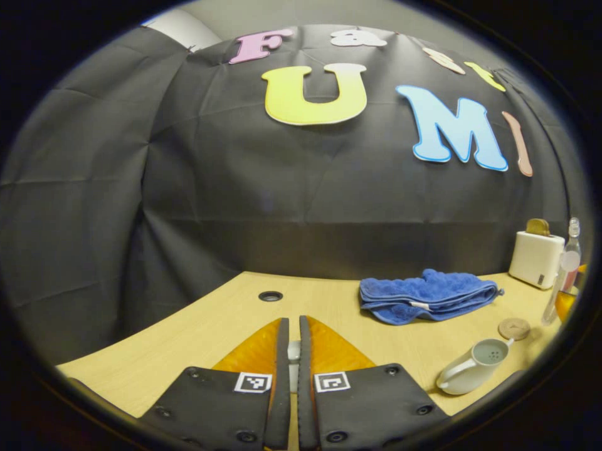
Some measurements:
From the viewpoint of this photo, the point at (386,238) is 50.1 cm away.
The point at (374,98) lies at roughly 48.0 cm from the camera.
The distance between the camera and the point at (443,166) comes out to 44.5 cm.
